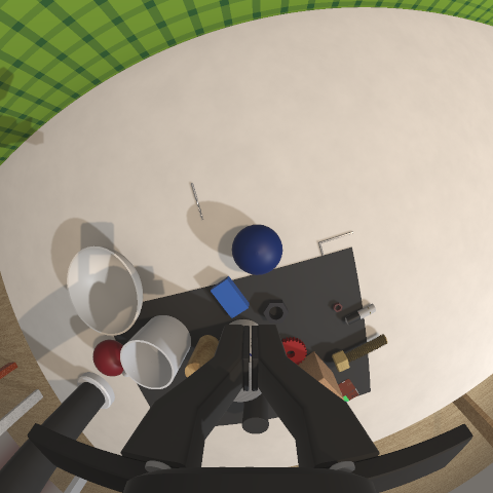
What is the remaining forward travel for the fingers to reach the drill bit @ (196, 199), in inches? about 10.8 inches
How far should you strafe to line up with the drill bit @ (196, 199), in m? left by 0.078 metres
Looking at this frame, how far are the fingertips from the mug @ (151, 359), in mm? about 341 millimetres
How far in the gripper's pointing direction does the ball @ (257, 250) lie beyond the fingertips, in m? about 0.197 metres
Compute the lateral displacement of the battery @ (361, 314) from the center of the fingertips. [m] right by 0.172 metres
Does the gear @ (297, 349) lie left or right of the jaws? right
